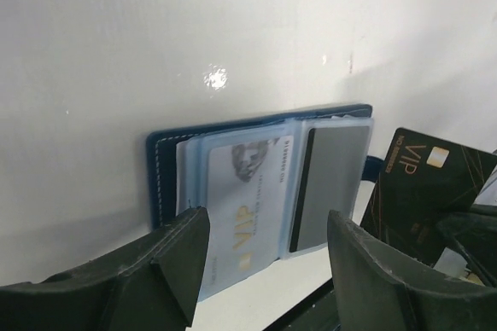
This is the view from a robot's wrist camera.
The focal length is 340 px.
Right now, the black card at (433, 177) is 102 millimetres from the gripper tips.
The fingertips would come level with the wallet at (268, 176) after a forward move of 35 millimetres.
